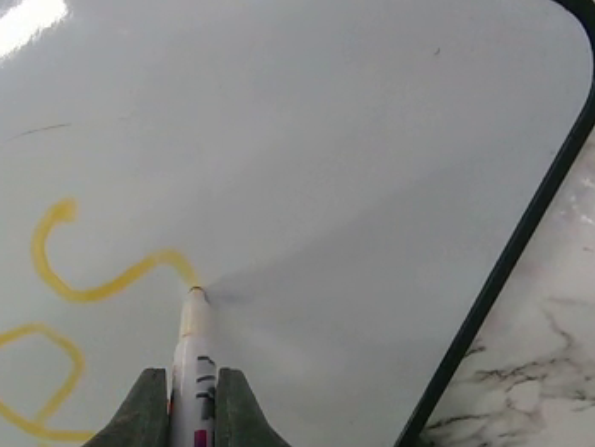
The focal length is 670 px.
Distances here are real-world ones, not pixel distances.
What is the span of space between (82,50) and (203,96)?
1.25 inches

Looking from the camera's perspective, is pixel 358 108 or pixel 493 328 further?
pixel 493 328

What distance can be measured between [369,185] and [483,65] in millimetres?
43

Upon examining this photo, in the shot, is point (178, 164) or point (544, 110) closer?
point (178, 164)

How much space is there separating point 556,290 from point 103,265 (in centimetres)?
14.2

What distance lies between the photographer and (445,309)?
0.203 metres

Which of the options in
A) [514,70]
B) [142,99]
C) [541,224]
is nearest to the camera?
[142,99]

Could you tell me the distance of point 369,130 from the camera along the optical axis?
7.32 inches

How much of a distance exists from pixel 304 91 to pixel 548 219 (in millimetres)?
96

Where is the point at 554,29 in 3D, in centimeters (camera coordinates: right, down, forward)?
(6.8, -5.1, 19.3)

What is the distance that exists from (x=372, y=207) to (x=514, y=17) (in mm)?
61

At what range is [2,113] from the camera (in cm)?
16.3

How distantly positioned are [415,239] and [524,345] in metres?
0.060

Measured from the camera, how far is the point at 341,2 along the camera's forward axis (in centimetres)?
17.8

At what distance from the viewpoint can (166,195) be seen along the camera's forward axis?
0.176 meters

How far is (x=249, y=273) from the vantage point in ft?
0.609

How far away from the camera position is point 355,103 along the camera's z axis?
0.603ft

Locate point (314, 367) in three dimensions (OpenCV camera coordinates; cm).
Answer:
(0.5, 4.3, 19.6)

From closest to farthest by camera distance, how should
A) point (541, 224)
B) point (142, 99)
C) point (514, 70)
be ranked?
1. point (142, 99)
2. point (514, 70)
3. point (541, 224)

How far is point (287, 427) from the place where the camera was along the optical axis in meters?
0.198

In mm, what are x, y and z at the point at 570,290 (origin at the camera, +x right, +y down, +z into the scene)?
(86, 22, 220)

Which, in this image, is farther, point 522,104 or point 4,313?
point 522,104

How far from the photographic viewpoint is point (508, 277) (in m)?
0.206
